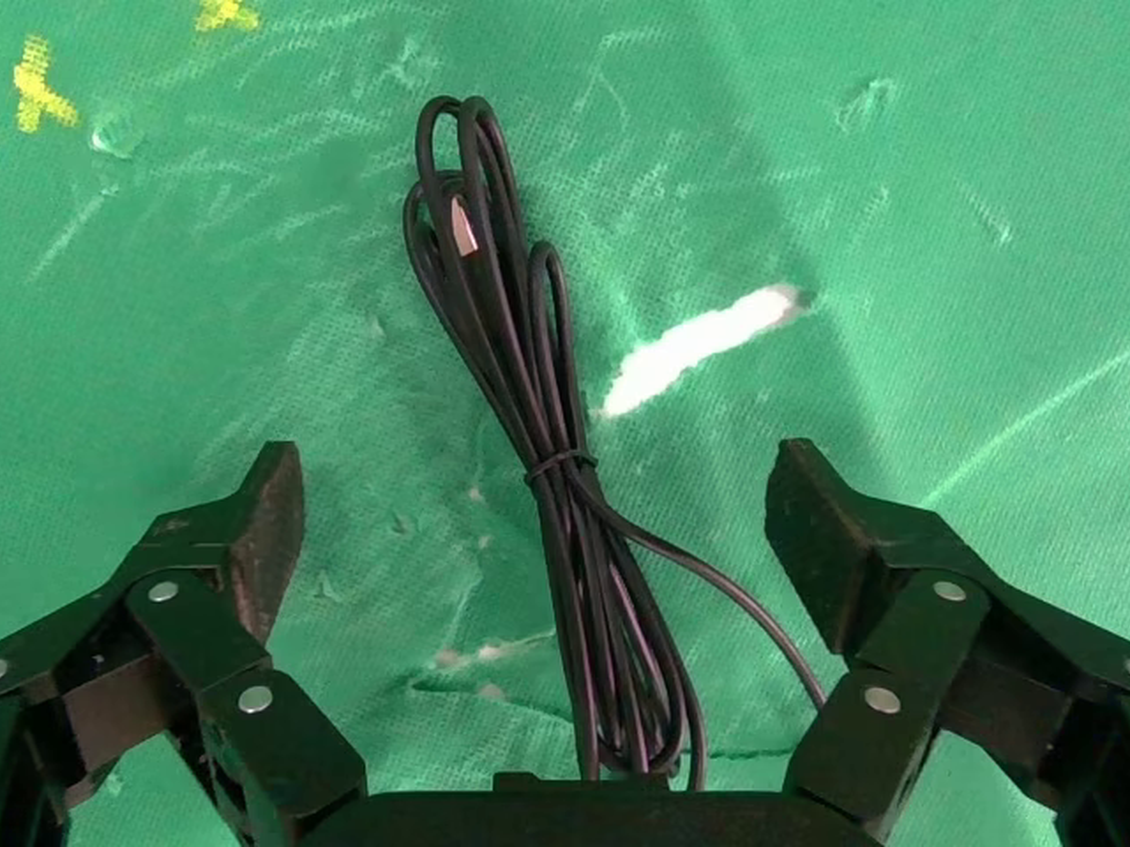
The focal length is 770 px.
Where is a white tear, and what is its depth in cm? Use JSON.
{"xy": [768, 307], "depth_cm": 16.2}
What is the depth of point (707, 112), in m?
0.160
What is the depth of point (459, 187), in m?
0.153
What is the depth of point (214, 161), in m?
0.158
